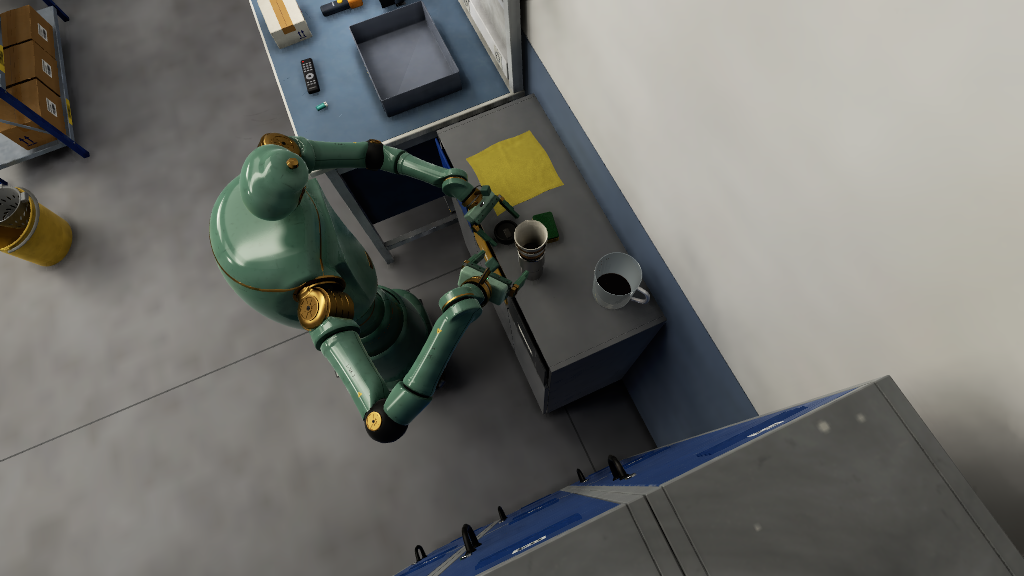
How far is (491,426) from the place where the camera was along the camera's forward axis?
230.2cm

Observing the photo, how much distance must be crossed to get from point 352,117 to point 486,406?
4.418 ft

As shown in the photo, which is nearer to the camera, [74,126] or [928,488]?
[928,488]

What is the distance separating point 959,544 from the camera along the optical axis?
1.604ft

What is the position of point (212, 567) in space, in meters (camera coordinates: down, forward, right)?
(1.181, 2.149, -1.266)

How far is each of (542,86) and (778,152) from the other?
1090 mm

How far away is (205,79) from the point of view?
123.67 inches

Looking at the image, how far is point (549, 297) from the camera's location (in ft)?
5.108

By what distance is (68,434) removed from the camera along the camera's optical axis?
7.821ft

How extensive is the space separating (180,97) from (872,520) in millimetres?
3784

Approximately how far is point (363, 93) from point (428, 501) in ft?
5.569

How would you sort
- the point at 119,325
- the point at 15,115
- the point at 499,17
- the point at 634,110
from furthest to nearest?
the point at 15,115
the point at 119,325
the point at 499,17
the point at 634,110

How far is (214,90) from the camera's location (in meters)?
3.105

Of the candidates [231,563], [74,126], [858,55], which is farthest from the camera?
[74,126]

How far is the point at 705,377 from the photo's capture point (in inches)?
55.80

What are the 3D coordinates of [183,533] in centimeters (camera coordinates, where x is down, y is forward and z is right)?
(106.3, 220.3, -142.3)

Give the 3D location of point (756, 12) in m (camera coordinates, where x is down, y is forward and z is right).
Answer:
(-0.390, 0.720, 0.346)

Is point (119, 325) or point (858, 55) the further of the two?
point (119, 325)

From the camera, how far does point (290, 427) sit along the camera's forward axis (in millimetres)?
2345

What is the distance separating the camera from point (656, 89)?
105.3 centimetres

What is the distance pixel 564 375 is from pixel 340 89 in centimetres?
136.6

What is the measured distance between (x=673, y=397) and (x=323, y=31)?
196.1cm

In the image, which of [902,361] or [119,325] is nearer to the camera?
[902,361]
